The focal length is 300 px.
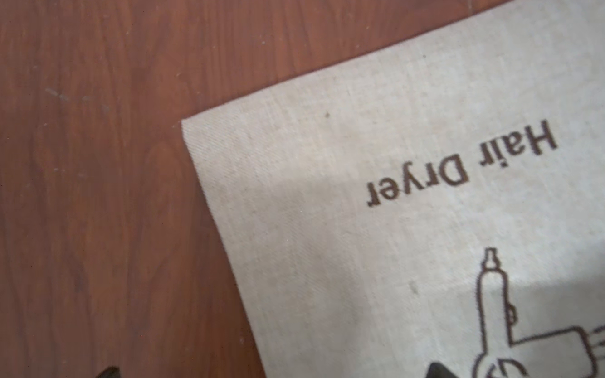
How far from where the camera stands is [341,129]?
0.472ft

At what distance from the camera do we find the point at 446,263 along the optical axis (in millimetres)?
136

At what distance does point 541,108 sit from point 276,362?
0.159m

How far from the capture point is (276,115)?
0.144 m

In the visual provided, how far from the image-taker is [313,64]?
15.0cm

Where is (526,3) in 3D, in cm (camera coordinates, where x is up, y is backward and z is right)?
(8.4, -16.1, 10.7)

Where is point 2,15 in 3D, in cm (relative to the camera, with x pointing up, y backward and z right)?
(8.4, -14.6, -15.4)

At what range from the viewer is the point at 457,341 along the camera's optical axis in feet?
0.430

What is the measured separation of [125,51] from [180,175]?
6.6 centimetres

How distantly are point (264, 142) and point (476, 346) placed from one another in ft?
0.398

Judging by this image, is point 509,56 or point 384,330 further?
point 509,56

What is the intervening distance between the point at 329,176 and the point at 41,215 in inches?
5.23

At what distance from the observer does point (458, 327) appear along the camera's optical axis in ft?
0.433

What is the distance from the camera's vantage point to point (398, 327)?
0.429 ft

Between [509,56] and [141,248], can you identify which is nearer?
[141,248]

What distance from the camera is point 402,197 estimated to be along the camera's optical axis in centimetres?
13.9

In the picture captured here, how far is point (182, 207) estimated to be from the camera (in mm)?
134

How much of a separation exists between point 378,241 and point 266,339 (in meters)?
0.062

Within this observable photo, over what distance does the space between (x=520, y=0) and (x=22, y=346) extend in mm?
274

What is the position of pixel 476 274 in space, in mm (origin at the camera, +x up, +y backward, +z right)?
(-34, -136, 73)
